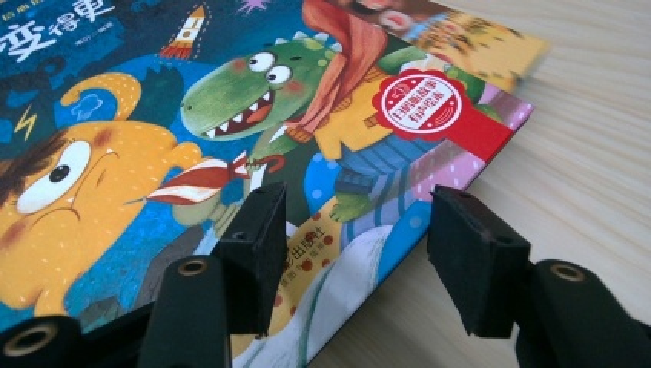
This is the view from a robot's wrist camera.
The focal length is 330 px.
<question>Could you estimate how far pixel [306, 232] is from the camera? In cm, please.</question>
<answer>9.9 cm</answer>
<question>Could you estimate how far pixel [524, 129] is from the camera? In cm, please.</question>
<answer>16.1 cm</answer>
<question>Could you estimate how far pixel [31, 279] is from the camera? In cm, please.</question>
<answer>9.8 cm</answer>
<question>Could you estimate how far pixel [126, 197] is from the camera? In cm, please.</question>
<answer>11.2 cm</answer>
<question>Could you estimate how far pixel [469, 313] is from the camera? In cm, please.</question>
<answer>7.4 cm</answer>
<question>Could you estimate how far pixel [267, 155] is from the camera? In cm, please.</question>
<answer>11.8 cm</answer>
